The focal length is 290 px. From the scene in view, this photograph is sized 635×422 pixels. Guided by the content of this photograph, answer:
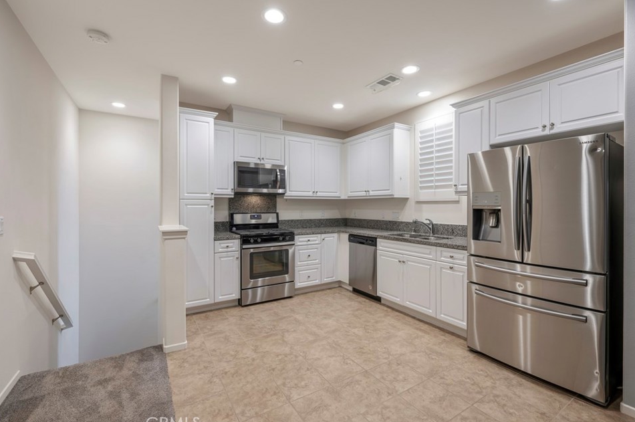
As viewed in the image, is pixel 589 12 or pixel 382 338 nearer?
pixel 589 12

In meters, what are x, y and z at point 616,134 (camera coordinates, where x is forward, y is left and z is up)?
(2.34, -2.47, 0.64)

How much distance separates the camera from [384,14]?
6.97ft

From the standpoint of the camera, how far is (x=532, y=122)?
255 cm

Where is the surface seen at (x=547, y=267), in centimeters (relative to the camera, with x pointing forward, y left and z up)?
(214, -171, -42)

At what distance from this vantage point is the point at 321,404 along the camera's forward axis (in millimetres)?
2033

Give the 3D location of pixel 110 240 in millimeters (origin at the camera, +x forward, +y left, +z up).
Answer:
(4452, 3072, -434)

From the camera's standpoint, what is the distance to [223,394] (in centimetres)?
215

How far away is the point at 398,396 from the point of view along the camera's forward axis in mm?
2098

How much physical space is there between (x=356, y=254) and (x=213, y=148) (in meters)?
2.48

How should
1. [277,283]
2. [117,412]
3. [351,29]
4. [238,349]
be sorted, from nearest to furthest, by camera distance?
[117,412], [351,29], [238,349], [277,283]

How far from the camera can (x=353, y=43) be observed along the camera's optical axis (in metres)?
2.51

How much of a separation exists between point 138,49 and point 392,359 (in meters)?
3.55

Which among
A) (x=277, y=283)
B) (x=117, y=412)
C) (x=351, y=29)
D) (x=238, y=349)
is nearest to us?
(x=117, y=412)

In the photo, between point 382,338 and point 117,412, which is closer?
point 117,412

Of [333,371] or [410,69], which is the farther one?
[410,69]

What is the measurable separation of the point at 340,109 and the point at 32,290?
387 cm

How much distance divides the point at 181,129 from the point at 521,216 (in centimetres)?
363

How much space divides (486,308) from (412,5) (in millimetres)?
2482

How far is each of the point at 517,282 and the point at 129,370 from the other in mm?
3196

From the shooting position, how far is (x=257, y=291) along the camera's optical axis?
4.02 m

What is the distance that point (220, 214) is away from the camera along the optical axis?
4.36 meters

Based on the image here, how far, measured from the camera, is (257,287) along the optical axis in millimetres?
4025
